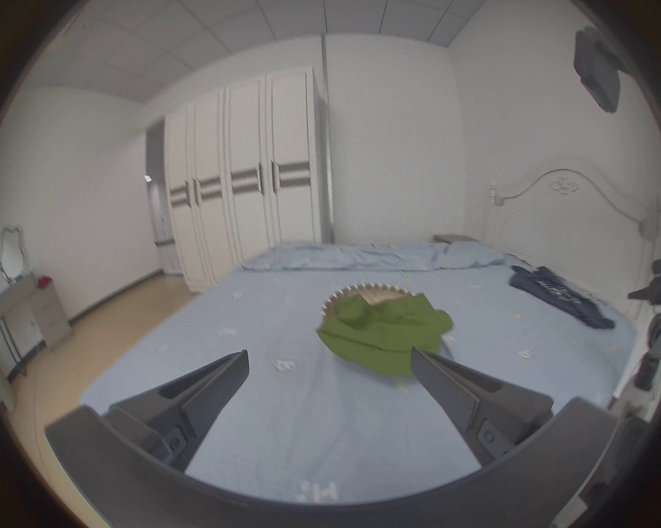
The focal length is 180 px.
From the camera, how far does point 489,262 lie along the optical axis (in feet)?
2.78

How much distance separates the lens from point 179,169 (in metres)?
1.30

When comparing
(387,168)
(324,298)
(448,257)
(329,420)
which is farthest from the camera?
(387,168)

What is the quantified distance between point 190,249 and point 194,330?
5.071 feet

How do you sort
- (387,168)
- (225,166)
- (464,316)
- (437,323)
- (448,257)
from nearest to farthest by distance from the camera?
(437,323)
(464,316)
(448,257)
(225,166)
(387,168)

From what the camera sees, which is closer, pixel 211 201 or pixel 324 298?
pixel 324 298

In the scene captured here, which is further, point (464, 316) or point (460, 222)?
point (460, 222)

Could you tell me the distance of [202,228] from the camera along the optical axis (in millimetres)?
1476

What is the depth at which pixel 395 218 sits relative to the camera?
1819 mm

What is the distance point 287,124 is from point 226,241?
3.735ft

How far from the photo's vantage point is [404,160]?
1621 mm

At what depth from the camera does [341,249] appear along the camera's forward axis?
3.484 ft

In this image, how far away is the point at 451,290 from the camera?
25.13 inches

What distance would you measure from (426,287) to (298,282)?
1.837 feet

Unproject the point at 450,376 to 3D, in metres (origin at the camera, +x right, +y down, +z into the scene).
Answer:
(0.051, 0.047, 0.058)

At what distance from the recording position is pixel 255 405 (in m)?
0.26

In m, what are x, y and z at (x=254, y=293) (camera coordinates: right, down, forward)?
(-0.319, 0.123, 0.716)

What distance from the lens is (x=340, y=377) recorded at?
12.81 inches

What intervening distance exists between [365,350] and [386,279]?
1.730 ft

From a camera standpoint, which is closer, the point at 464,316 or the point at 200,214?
the point at 464,316

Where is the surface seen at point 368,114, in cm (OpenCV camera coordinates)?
(40.0, -154.7, 149.2)

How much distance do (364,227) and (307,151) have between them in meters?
0.97

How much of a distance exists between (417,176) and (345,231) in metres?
0.98
